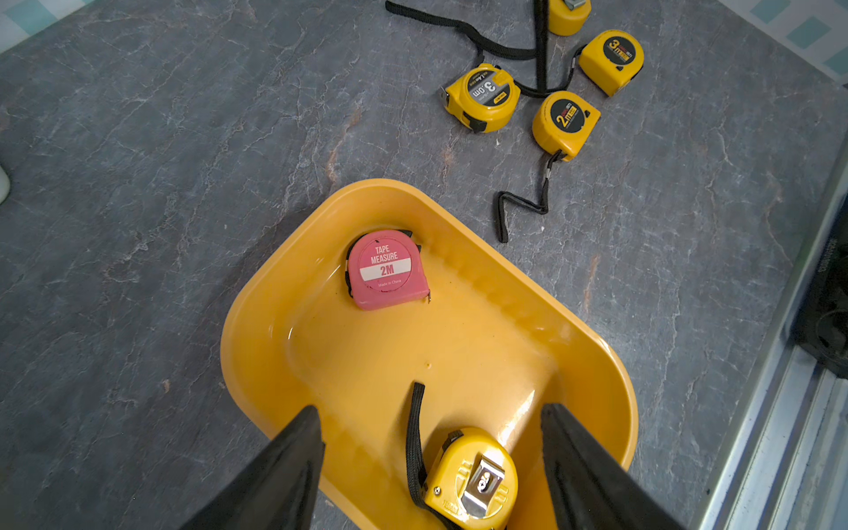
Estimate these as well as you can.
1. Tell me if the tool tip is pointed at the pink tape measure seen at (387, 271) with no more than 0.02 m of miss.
No
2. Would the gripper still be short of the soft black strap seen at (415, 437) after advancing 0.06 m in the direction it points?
Yes
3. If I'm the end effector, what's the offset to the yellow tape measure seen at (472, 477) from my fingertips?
Right by 0.030 m, down by 0.127 m, forward by 0.053 m
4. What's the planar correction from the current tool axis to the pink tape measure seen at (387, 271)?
Left by 0.032 m, down by 0.027 m
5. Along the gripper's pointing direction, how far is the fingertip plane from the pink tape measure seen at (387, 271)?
~0.141 m
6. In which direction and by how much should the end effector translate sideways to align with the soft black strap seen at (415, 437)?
Left by 0.009 m
